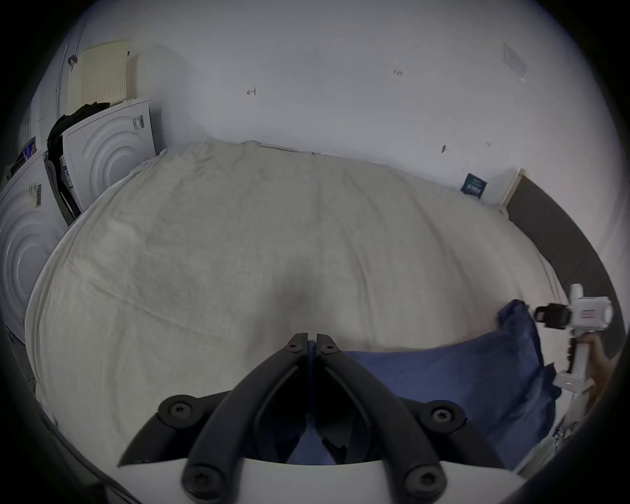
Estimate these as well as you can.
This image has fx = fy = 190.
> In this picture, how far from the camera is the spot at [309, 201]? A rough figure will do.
41cm
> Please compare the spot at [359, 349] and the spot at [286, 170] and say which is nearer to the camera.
the spot at [359, 349]
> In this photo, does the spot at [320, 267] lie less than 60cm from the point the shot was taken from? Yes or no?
yes
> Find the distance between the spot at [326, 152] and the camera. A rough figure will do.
83cm
